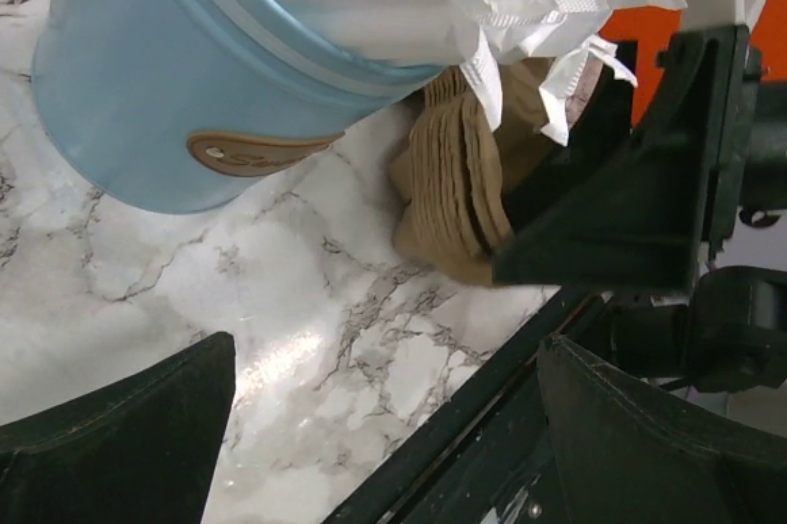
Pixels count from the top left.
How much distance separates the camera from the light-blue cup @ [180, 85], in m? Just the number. 0.151
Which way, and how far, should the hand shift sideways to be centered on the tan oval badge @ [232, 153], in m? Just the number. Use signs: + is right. -0.053
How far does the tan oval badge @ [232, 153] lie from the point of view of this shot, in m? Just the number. 0.177
